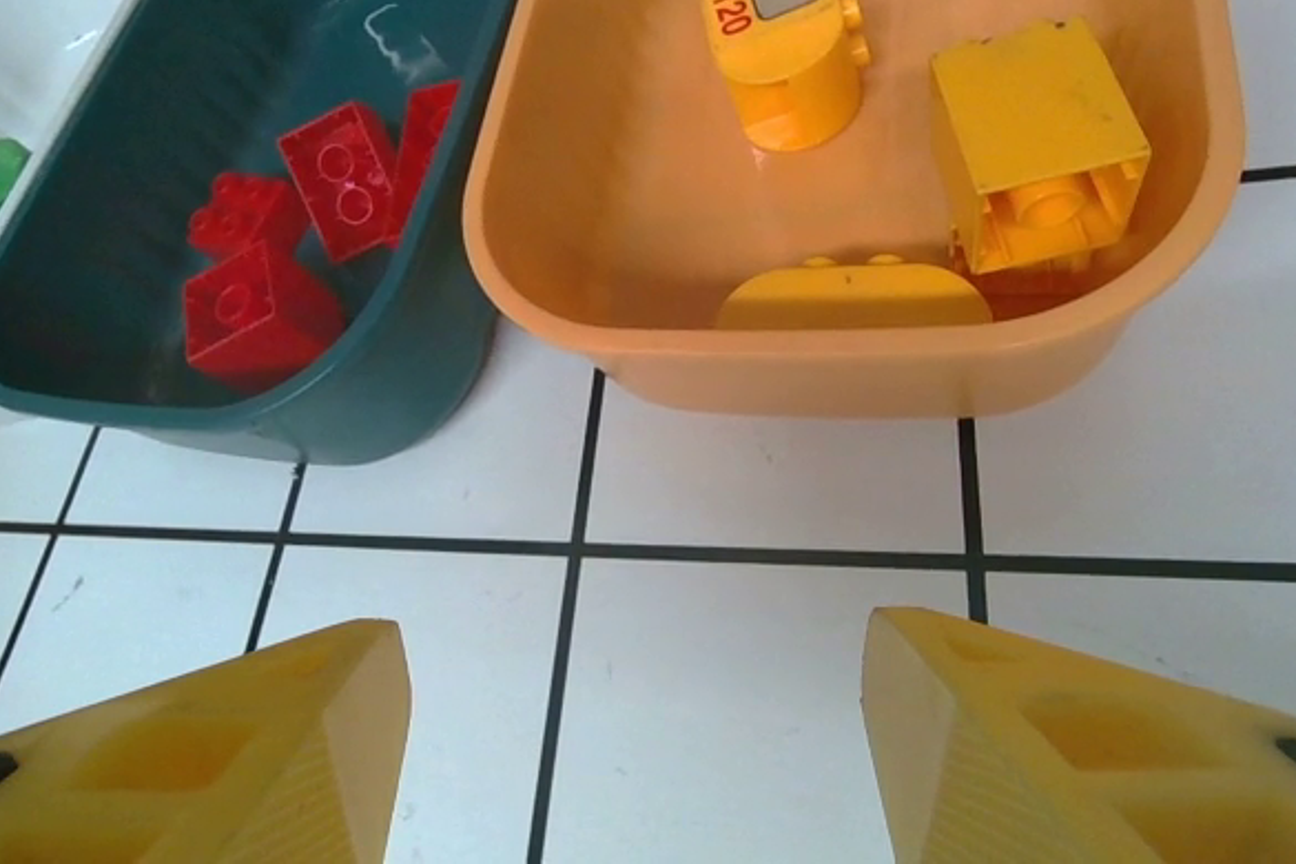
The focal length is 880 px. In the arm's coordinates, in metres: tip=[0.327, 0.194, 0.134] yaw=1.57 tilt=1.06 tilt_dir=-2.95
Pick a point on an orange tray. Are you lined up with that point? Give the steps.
Orange tray: pixel (834, 366)
Going straight down, the gripper lands at: (818, 778)
Error right in the image ≈ 0.022 m
Error up in the image ≈ 0.068 m
Image right, in the arm's axes = (cos(yaw), sin(yaw)) = (cos(1.57), sin(1.57)) = (0.001, 1.000)
Image up, in the arm's axes = (-sin(yaw), cos(yaw)) = (-1.000, 0.001)
Move = error right × image right + error up × image up = 0.022 × (0.001, 1.000) + 0.068 × (-1.000, 0.001) = (-0.068, 0.022) m
Goal = tip + move = (0.327, 0.194) + (-0.068, 0.022) = (0.259, 0.216) m
Length of the move = √((-0.068)² + 0.022²) = 0.071 m
Lined up (within 0.02 m)? 0.071 ≥ 0.02, so no
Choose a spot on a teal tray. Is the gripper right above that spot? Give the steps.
Teal tray: pixel (167, 136)
Going straight down, the gripper lands at: (818, 778)
Error right in the image ≈ -0.204 m
Error up in the image ≈ 0.223 m
Image right, in the arm's axes = (cos(yaw), sin(yaw)) = (cos(1.57), sin(1.57)) = (0.001, 1.000)
Image up, in the arm's axes = (-sin(yaw), cos(yaw)) = (-1.000, 0.001)
Move = error right × image right + error up × image up = -0.204 × (0.001, 1.000) + 0.223 × (-1.000, 0.001) = (-0.223, -0.204) m
Goal = tip + move = (0.327, 0.194) + (-0.223, -0.204) = (0.104, -0.010) m
Length of the move = √((-0.223)² + (-0.204)²) = 0.302 m
Lined up (within 0.02 m)? 0.302 ≥ 0.02, so no
